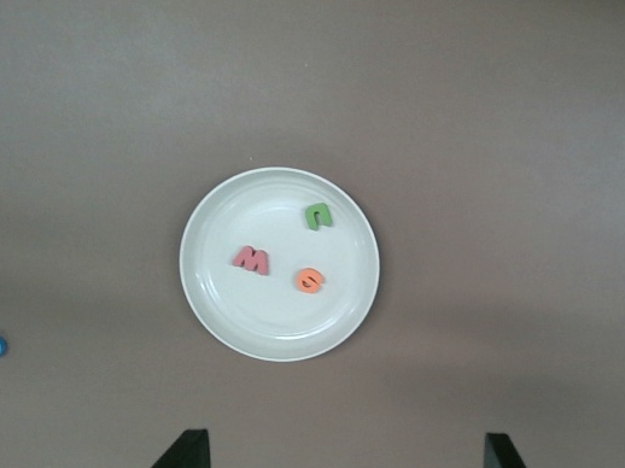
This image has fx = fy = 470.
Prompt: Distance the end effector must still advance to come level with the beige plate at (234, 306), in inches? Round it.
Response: 13in

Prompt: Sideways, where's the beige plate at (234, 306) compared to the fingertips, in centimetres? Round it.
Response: 14cm left

